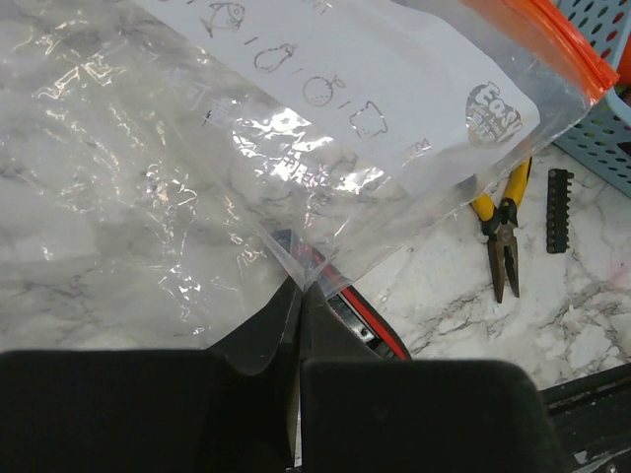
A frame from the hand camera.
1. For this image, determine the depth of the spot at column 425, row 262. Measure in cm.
Roughly 31.3 centimetres
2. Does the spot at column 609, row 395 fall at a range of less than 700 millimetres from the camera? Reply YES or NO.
YES
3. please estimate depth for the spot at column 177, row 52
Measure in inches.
Roughly 9.6 inches
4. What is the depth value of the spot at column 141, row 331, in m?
Roughly 0.244 metres
